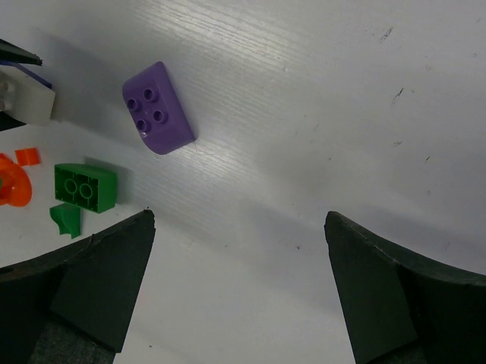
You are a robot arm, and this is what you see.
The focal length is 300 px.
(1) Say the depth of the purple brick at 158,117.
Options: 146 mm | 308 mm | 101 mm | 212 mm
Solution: 212 mm
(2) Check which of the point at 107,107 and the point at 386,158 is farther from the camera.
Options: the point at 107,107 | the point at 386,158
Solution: the point at 107,107
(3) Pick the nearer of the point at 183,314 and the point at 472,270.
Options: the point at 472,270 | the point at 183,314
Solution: the point at 472,270
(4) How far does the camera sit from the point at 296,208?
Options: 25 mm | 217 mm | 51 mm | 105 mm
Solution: 217 mm
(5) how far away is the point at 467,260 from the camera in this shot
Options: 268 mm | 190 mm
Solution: 190 mm
